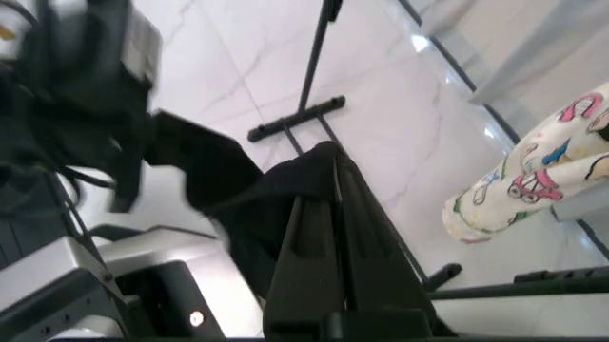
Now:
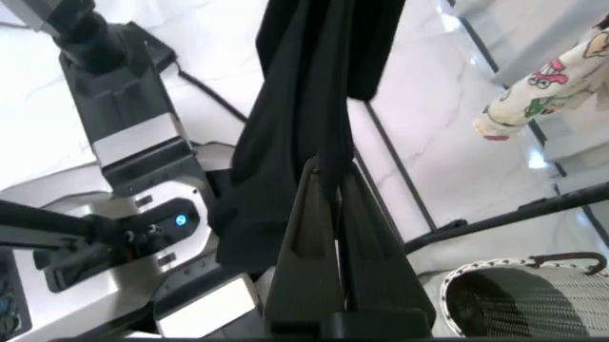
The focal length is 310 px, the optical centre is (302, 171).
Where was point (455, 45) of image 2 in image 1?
[426, 66]
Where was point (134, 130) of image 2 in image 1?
[21, 267]
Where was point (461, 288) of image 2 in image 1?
out of view
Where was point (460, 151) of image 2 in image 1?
[444, 184]
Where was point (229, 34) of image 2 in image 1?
[182, 84]
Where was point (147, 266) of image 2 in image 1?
out of view
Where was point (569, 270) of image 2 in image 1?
out of view
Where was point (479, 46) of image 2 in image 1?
[451, 63]
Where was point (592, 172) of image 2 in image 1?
[589, 195]
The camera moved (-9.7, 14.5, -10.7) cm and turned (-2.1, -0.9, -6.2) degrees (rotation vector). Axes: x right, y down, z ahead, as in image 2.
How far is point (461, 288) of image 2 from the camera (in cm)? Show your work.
Same point in image 1: out of view, so can't triangulate
Depth ≈ 99.1 cm
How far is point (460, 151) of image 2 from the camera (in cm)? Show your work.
Same point in image 1: (444, 184)
Lens distortion: small
Corrected for the turn = (444, 184) rotated by (2.1, 0.9, 6.2) degrees = (448, 188)
Parallax in y = 188 − 151 = 37 px
Pixels from centre = 188 − 171 = 17 px
Depth = (focal length × move down − pixels from centre × move ahead) / parallax = (310 × 14.5 − 17 × (-10.7)) / 37 = (4495 − (-181.9)) / 37 = 4676.9 / 37 = 126.4 cm
